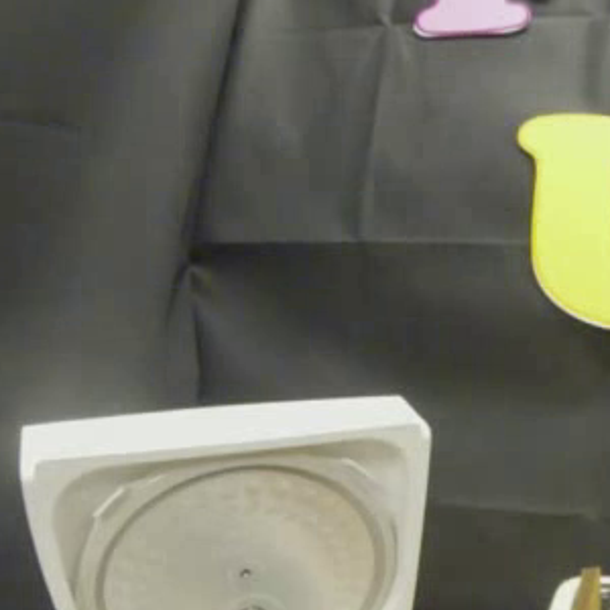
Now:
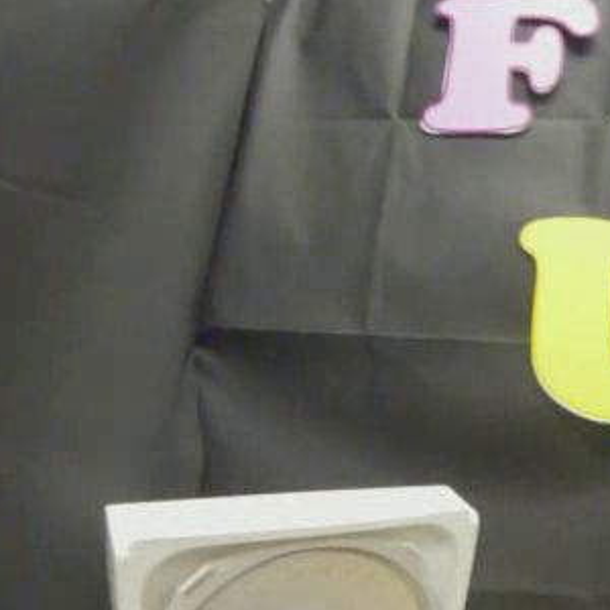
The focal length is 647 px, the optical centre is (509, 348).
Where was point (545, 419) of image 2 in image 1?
[547, 326]
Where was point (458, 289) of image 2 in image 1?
[455, 191]
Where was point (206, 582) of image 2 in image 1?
[123, 504]
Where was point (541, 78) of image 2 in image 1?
out of view
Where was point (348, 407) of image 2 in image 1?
[345, 320]
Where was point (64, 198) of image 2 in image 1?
[44, 128]
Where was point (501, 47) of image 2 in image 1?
out of view
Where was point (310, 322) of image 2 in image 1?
[304, 234]
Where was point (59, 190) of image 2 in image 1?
[39, 120]
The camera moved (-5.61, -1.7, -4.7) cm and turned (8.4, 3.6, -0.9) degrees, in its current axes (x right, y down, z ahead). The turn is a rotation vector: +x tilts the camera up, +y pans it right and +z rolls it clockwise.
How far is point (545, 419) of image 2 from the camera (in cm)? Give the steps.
Match in image 1: (547, 326)
Lens distortion: too large to triangulate
Depth by eye ~ 93.1 cm
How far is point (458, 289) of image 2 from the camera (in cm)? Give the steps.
Match in image 1: (455, 191)
Lens distortion: too large to triangulate
Depth by eye ~ 97.6 cm
